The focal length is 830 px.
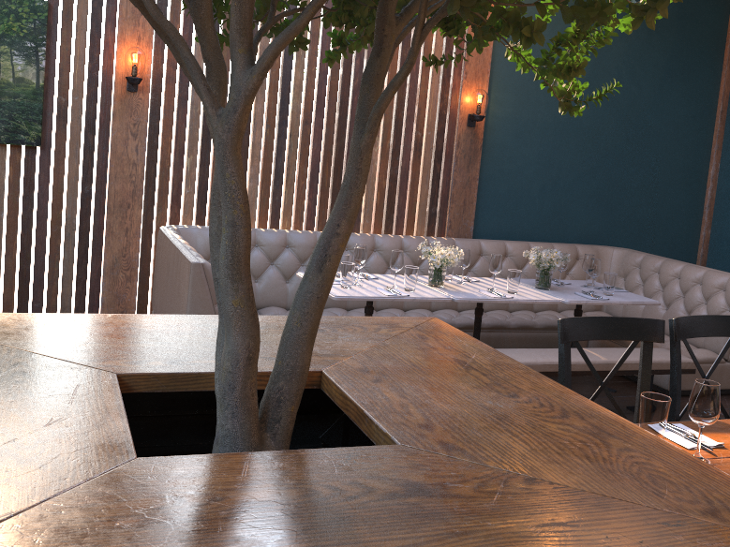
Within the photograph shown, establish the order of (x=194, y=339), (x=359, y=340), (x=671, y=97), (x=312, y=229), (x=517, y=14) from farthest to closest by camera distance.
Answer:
(x=671, y=97), (x=312, y=229), (x=359, y=340), (x=194, y=339), (x=517, y=14)

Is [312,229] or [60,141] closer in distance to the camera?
[60,141]

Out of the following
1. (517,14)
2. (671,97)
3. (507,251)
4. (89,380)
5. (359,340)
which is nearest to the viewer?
(517,14)

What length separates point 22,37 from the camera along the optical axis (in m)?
5.53

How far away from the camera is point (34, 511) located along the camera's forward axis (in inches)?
50.5

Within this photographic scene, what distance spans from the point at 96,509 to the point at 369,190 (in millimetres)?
5489

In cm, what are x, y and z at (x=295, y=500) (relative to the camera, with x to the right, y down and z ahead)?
(-12, 38, 140)

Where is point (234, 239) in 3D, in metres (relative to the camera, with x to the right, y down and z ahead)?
(-0.26, -0.07, 1.66)

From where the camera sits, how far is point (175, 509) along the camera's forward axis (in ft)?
4.38

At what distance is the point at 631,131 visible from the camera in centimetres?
752

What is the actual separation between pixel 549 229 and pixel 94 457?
6313mm

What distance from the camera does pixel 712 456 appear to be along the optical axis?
2.60 meters

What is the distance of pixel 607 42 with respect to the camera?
2.42m

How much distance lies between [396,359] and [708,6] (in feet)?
21.8

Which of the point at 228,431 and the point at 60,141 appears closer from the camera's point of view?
the point at 228,431

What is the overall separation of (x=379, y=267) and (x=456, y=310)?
0.77 m

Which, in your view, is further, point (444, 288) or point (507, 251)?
point (507, 251)

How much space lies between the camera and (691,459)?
1775mm

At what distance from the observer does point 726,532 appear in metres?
1.44

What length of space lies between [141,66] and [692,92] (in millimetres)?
5023

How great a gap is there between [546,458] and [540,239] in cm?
584

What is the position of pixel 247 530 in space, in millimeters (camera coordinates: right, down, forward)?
(-178, 390, 1287)

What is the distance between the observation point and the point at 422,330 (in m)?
2.75
